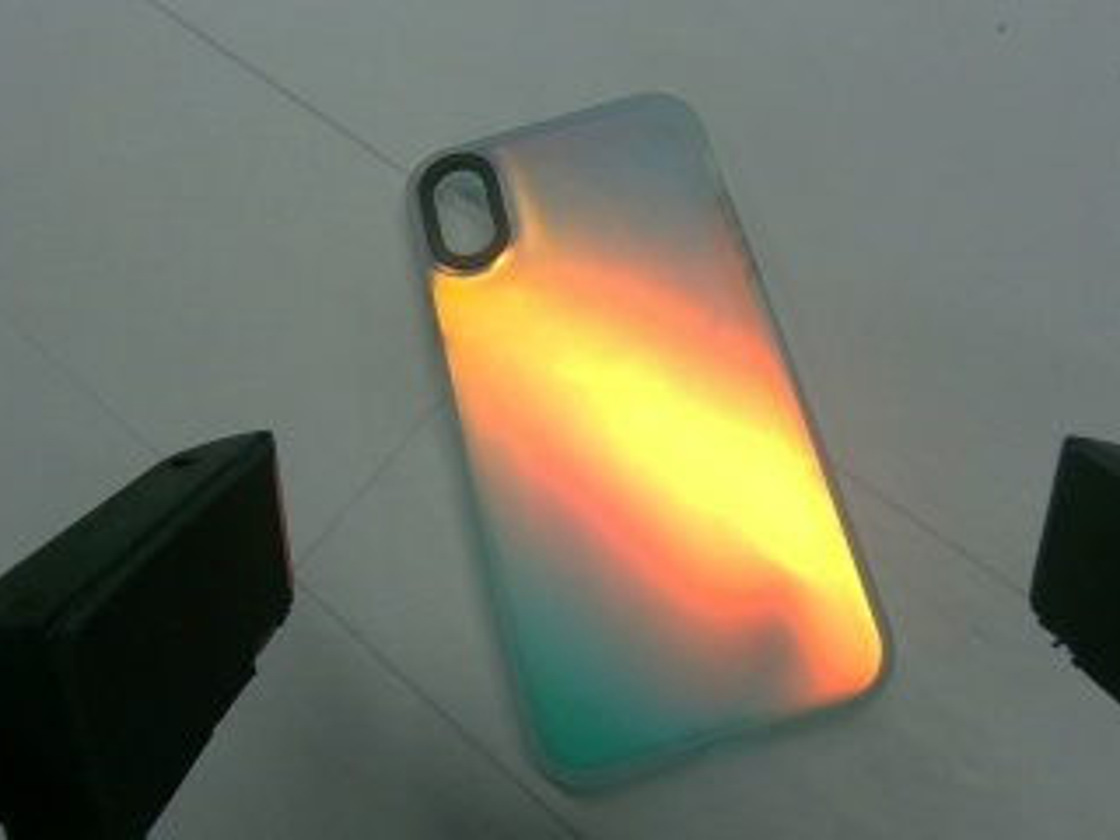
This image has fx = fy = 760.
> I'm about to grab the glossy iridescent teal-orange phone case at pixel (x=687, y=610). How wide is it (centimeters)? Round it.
approximately 8 centimeters
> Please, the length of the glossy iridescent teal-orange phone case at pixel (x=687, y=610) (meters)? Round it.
approximately 0.15 meters
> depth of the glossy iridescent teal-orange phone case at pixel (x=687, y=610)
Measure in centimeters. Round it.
approximately 16 centimeters
